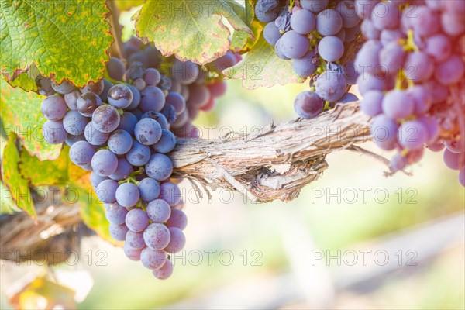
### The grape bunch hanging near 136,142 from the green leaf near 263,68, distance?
Approx. 8.7 cm

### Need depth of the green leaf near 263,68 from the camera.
Approx. 42.4 cm

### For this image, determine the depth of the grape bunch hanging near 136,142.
Approx. 43.3 cm

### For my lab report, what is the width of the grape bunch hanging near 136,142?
Approx. 8.7 cm

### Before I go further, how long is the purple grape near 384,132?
Approx. 1.6 cm

